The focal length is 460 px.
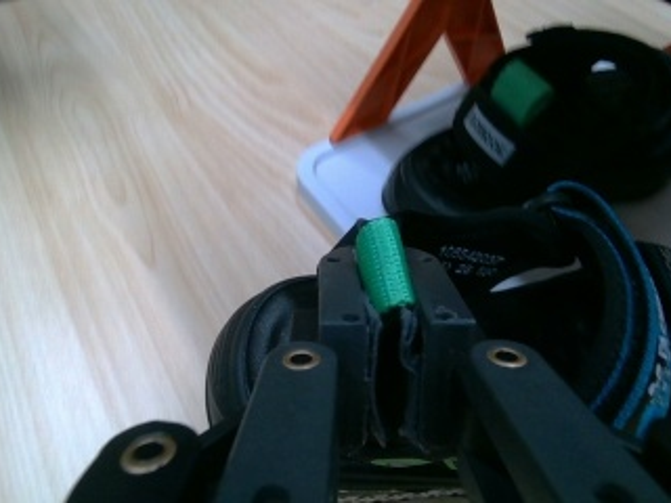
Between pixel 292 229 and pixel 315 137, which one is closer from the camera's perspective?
pixel 292 229

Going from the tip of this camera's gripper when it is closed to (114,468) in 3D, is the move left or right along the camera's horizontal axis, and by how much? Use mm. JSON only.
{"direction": "left", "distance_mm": 35}

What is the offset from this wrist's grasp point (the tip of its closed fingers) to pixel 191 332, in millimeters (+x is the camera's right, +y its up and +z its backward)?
(-75, -30, -96)

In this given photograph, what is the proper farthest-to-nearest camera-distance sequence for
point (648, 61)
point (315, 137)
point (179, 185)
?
1. point (315, 137)
2. point (179, 185)
3. point (648, 61)

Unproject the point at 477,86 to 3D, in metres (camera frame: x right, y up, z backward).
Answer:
(0.058, 0.067, -0.186)

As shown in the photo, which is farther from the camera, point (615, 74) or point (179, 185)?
point (179, 185)

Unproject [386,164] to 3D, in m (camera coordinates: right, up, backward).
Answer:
(0.029, 0.050, -0.260)

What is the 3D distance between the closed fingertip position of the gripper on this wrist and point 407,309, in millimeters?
26

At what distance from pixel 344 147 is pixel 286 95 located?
7.4 cm

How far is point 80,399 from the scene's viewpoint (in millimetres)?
189

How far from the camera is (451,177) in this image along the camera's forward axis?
0.215 meters

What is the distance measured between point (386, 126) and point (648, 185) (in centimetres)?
14.5

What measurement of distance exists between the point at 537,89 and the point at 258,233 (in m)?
0.147

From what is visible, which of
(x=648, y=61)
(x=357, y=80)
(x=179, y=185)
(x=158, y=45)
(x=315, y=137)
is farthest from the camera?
(x=158, y=45)

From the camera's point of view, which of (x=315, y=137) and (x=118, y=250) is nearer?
(x=118, y=250)

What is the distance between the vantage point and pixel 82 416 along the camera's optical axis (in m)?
0.185

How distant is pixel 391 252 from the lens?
10.1 cm

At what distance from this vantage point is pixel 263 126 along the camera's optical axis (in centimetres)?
29.2

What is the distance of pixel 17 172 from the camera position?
0.264 meters

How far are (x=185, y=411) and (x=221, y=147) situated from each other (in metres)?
0.159

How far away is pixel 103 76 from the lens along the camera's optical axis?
1.049ft

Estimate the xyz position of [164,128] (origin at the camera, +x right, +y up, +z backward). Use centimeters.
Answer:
(-10.8, 7.8, -28.8)

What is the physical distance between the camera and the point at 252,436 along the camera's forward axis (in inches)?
2.21

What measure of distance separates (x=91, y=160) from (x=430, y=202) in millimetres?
202

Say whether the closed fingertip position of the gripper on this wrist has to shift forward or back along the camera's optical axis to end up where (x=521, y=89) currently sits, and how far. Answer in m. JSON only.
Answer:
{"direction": "forward", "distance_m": 0.047}

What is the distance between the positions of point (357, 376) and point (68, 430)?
15.9 cm

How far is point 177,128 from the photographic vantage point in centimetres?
28.8
